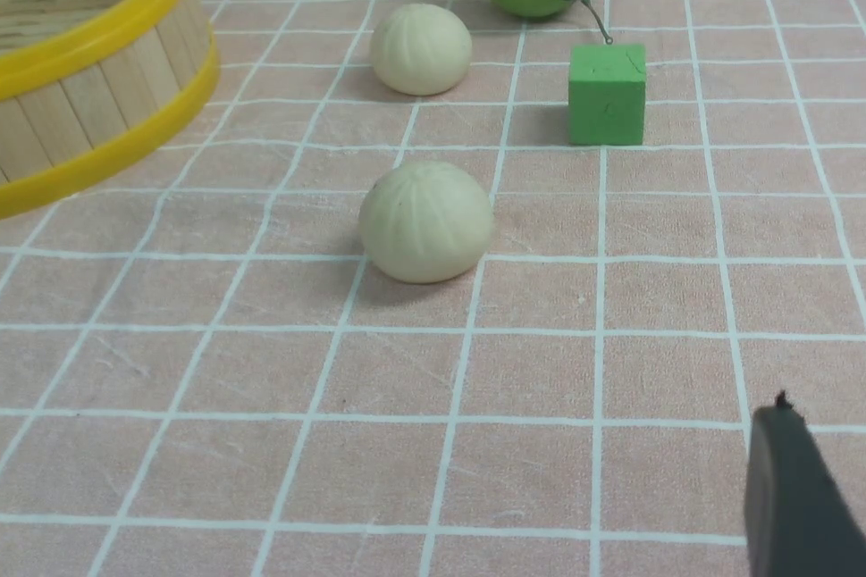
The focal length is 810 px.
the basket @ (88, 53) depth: 36.6 cm
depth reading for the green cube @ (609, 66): 38.5 cm
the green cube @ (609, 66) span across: 3.6 cm
